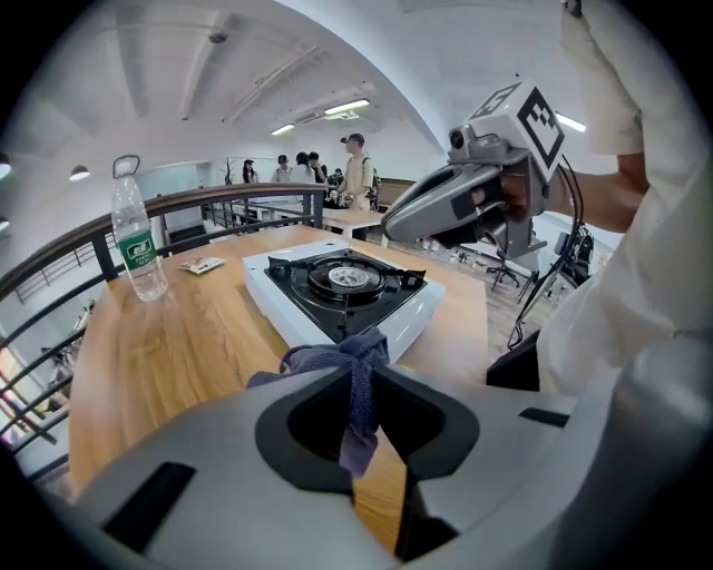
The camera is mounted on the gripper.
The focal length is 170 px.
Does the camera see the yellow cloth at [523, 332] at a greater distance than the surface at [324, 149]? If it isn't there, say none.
none
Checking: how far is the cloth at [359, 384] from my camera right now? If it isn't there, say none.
10.0 cm
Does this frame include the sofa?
no
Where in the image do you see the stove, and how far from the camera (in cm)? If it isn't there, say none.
[345, 284], 25.8 cm
